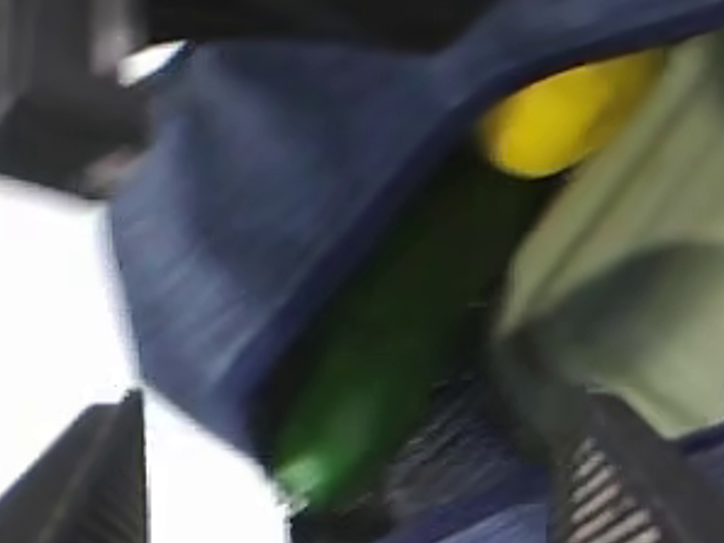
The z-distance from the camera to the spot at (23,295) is 41.5 cm.
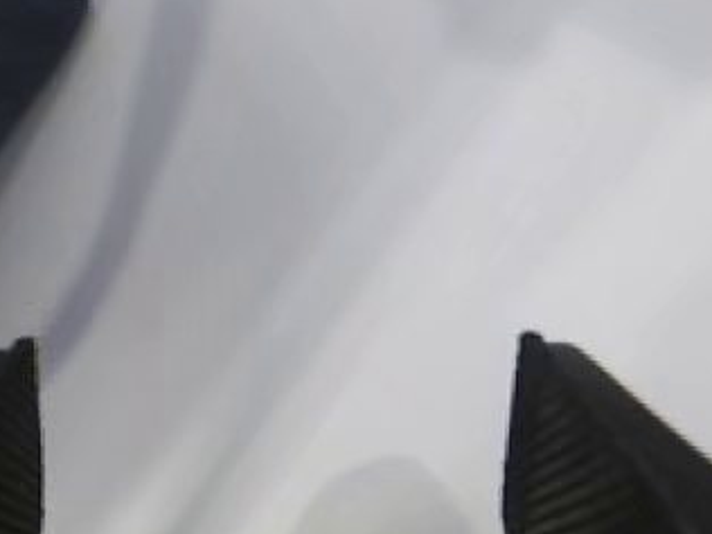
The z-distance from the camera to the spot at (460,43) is 28.6 cm.
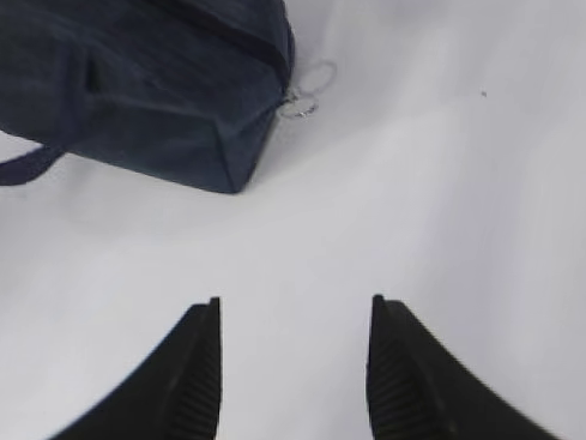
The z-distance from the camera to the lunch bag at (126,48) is 26.7 cm.
